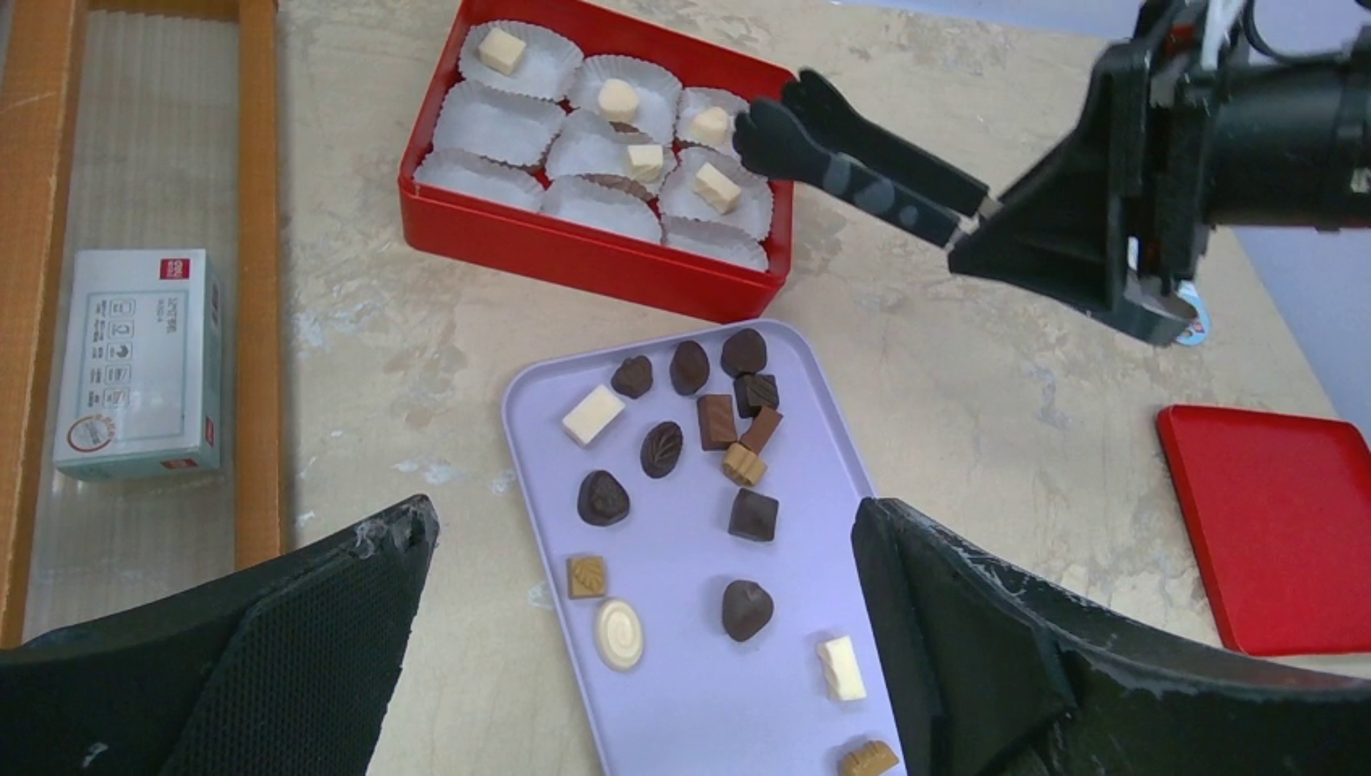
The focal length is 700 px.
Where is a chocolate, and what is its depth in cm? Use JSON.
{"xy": [602, 497], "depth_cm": 40.3}
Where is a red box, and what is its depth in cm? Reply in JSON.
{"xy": [582, 267], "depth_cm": 45.0}
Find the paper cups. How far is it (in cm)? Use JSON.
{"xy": [484, 123], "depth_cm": 47.5}
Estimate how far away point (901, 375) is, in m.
0.53
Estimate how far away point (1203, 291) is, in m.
0.68
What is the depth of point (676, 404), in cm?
45.6
